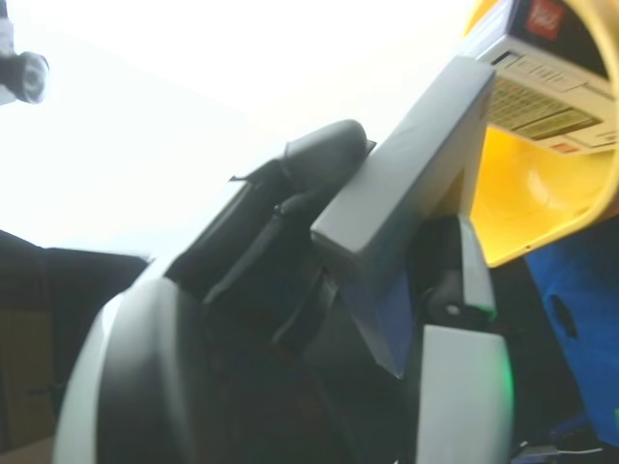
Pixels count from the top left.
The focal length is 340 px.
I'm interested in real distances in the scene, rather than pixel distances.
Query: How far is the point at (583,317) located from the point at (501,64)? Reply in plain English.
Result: Straight line: 31.8 cm.
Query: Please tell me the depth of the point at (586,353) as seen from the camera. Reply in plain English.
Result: 38.1 cm.
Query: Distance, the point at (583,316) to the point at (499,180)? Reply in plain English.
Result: Around 18.6 cm.
